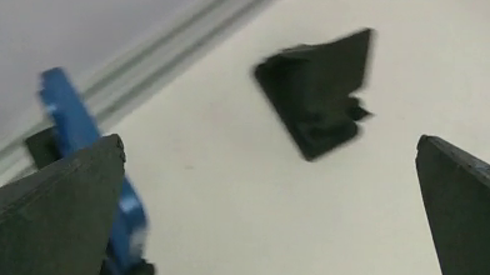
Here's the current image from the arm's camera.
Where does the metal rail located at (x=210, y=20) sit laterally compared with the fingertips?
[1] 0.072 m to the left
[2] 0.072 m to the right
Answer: 1
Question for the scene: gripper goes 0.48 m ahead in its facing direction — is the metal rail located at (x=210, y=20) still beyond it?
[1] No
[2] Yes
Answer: 1
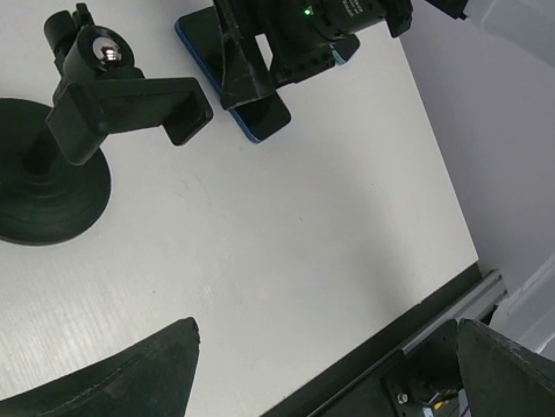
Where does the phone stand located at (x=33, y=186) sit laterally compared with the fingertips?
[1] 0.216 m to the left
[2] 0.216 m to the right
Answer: 1
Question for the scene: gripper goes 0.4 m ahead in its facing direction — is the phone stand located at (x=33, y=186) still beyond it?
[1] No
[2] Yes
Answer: 1
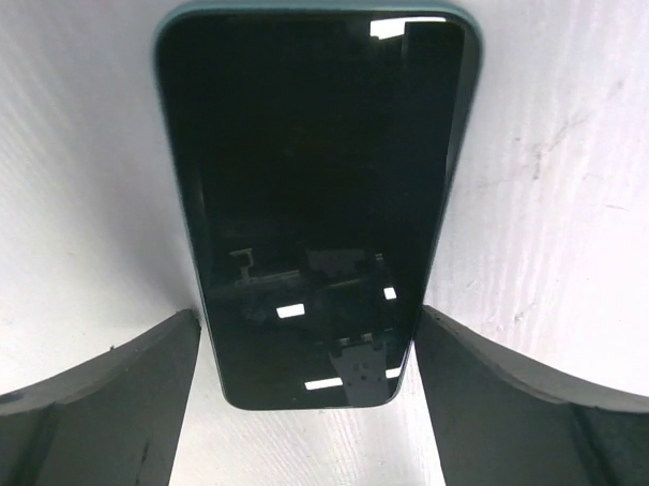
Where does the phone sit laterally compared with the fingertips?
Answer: 0.003 m to the right
